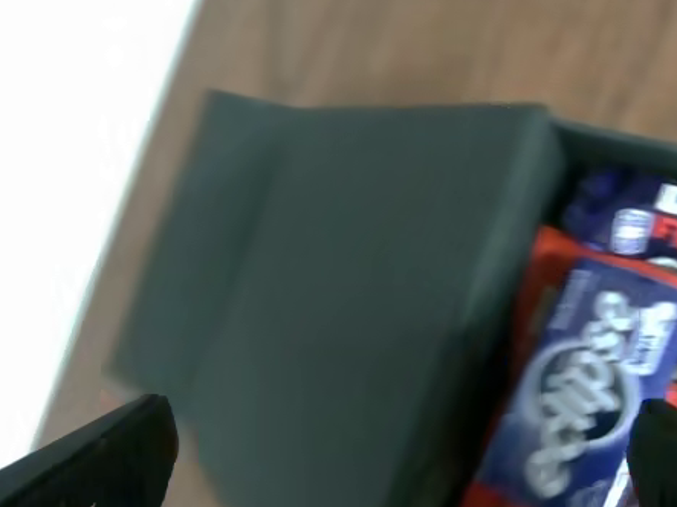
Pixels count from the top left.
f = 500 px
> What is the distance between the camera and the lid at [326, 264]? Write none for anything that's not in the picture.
22.7 cm
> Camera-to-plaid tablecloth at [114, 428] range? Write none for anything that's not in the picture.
none
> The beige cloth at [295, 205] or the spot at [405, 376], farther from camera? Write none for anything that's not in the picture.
none
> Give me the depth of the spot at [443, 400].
15.5 cm
